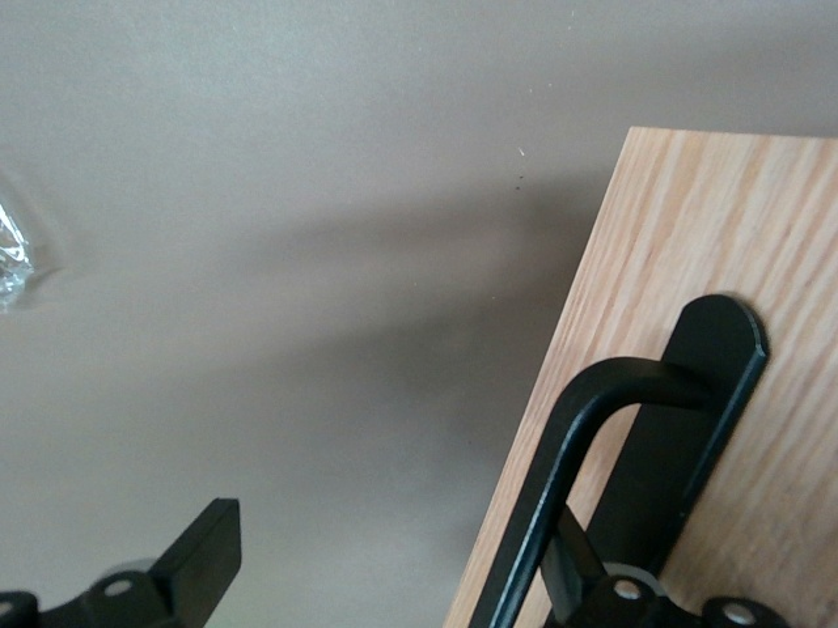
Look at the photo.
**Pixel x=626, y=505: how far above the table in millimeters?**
236 mm.

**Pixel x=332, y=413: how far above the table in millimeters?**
0 mm.

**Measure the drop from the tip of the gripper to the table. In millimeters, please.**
209 mm.

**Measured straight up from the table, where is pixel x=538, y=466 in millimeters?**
241 mm.

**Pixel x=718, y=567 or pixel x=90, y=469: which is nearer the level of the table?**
Pixel x=90, y=469.

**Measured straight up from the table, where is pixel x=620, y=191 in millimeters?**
170 mm.

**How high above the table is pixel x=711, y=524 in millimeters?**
255 mm.

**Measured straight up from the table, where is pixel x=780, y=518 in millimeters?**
266 mm.

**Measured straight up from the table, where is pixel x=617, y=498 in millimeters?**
232 mm.

